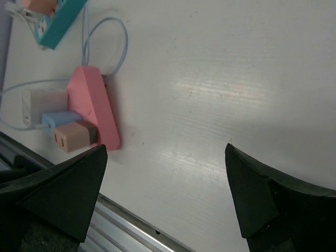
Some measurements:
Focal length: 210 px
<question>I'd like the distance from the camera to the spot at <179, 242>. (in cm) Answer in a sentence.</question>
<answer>In this image, the depth of the spot at <179, 242> is roughly 25.1 cm.</answer>
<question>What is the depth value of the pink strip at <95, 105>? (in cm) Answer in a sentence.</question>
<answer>Measured from the camera, the pink strip at <95, 105> is 29.9 cm away.</answer>
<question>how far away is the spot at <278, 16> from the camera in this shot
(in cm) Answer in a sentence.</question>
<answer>The range from the camera to the spot at <278, 16> is 20.5 cm.</answer>
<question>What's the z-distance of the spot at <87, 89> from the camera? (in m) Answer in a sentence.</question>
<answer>Measured from the camera, the spot at <87, 89> is 0.299 m away.</answer>
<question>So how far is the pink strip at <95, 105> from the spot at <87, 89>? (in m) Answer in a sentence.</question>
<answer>Measured in 3D, the distance from the pink strip at <95, 105> to the spot at <87, 89> is 0.025 m.</answer>
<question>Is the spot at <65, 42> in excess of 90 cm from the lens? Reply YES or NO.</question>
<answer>NO</answer>
